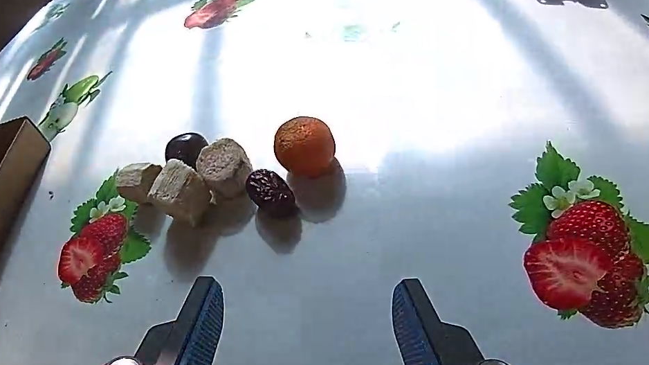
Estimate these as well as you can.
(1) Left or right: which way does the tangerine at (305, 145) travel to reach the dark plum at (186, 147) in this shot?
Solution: left
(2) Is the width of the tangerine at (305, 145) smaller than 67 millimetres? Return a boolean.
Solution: true
